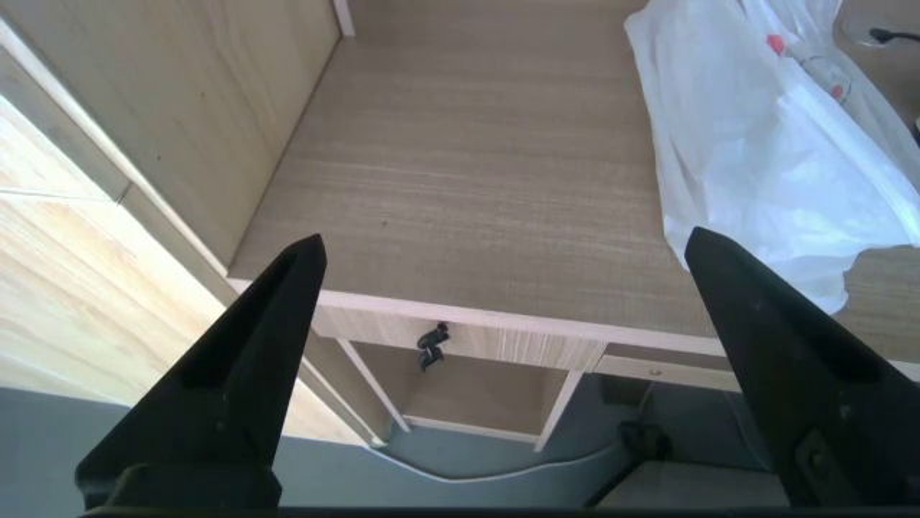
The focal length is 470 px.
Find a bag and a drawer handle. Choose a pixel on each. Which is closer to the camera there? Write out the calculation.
Bag: pixel (787, 153), depth ≈ 26.4 cm
Drawer handle: pixel (436, 337), depth ≈ 39.9 cm
Depths: 26.4 < 39.9
Answer: bag
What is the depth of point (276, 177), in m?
0.423
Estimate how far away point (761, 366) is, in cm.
9.4
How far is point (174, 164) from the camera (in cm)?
30.4
